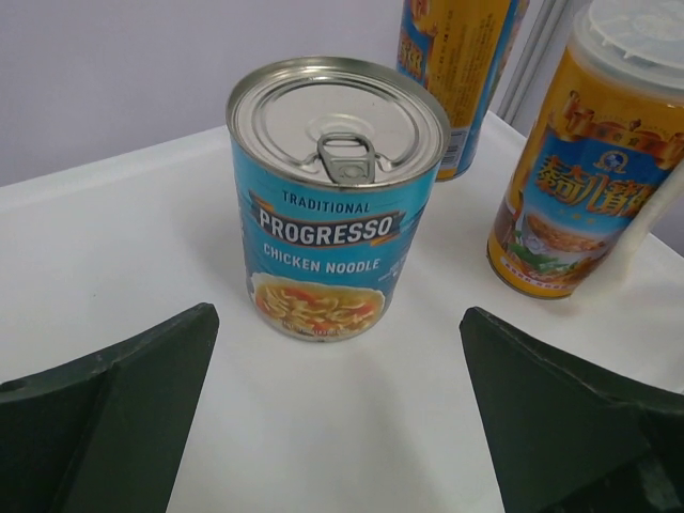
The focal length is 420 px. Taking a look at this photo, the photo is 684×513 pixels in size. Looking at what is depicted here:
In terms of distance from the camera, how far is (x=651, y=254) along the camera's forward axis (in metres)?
0.257

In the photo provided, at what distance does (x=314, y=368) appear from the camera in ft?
0.667

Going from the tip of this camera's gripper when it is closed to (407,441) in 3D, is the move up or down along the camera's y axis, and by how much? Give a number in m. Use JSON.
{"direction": "down", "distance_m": 0.061}

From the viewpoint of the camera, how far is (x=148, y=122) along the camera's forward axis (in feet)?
1.363

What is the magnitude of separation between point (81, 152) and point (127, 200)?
0.199m

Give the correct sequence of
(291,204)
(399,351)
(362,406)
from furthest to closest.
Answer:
(399,351), (362,406), (291,204)

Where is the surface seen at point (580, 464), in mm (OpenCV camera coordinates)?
(43, 37, 74)

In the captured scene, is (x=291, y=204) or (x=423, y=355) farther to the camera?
(x=423, y=355)

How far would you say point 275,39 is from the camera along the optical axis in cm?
43.2

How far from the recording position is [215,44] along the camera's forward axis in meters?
0.400

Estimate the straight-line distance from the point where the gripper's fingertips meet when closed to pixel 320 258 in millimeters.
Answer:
26

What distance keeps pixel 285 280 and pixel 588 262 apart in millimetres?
155

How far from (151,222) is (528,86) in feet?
2.471

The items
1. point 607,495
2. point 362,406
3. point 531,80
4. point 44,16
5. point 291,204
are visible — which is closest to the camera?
point 607,495

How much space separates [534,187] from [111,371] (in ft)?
0.623

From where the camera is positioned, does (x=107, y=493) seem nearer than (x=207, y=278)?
Yes

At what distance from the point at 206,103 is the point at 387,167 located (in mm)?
360

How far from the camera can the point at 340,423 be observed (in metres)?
0.185

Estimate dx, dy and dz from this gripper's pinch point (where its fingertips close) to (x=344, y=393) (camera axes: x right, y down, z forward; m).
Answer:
(0.004, 0.043, 0.046)

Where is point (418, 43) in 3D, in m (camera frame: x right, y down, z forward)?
(0.041, -0.123, 0.231)

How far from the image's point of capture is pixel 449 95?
242 millimetres

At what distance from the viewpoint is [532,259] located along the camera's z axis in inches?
8.78

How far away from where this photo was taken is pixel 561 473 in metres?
0.081

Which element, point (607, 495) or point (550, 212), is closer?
point (607, 495)

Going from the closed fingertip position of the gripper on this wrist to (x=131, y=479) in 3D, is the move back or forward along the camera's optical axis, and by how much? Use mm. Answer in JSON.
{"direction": "back", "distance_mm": 58}

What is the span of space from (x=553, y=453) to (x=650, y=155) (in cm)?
12.9

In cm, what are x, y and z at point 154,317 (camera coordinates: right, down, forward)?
(-9.6, 2.8, 20.9)
